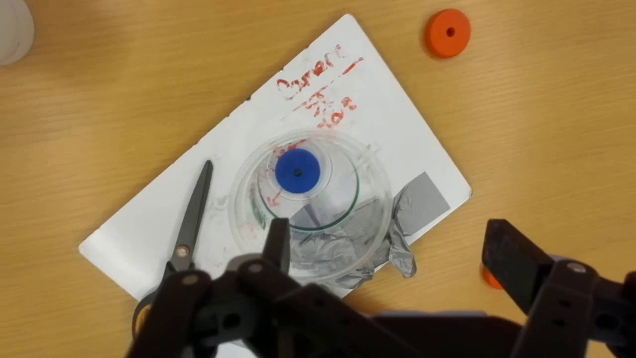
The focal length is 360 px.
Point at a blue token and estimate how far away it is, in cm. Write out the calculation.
Pixel: (296, 170)
Edge pixels: (297, 148), (297, 193)
Size in pixels = 193 - 148 = 45 px
Actual size ≈ 3.8 cm
Distance = focal length · actual size / size in pixels = 360 · 3.8 / 45 = 30.4 cm
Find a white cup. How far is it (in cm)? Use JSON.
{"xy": [16, 20], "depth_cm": 24.8}
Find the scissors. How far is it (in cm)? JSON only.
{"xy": [184, 247], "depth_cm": 31.2}
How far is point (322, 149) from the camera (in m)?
0.312
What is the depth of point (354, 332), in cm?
8.1
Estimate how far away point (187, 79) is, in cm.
29.1
